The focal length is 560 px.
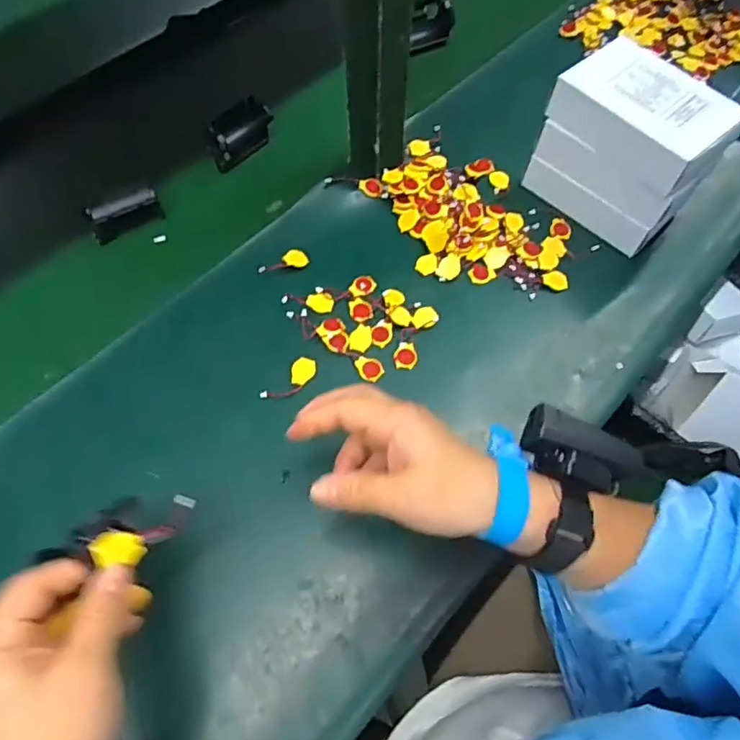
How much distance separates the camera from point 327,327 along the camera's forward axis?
19.68 inches

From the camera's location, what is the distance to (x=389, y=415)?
344mm

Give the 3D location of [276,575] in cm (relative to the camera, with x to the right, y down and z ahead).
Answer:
(-7.0, 15.2, 41.7)

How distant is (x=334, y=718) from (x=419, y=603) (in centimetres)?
9.2

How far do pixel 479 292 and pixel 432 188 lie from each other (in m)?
0.12

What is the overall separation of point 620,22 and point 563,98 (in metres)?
0.35

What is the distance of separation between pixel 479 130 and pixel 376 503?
19.07 inches

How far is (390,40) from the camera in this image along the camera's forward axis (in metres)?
0.46

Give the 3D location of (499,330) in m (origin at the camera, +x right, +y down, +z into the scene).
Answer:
(0.118, -0.037, 0.516)

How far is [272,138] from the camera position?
624 mm

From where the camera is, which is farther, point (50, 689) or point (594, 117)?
point (594, 117)

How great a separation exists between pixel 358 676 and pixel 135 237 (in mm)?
450

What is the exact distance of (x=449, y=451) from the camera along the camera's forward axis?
33.6 cm

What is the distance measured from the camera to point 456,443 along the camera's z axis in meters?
0.34

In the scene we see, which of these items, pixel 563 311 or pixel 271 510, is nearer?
pixel 271 510

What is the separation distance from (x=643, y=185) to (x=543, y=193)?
108mm

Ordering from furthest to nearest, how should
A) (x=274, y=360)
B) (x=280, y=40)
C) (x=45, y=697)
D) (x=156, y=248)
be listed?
1. (x=280, y=40)
2. (x=156, y=248)
3. (x=274, y=360)
4. (x=45, y=697)

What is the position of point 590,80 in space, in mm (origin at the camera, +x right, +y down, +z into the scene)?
(192, -252, 490)

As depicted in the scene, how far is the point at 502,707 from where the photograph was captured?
45.3 centimetres

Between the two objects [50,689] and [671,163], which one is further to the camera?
[671,163]

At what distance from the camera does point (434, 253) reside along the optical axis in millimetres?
542

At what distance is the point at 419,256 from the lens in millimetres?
546

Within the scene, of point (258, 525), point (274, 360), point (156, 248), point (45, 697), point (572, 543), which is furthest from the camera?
point (156, 248)
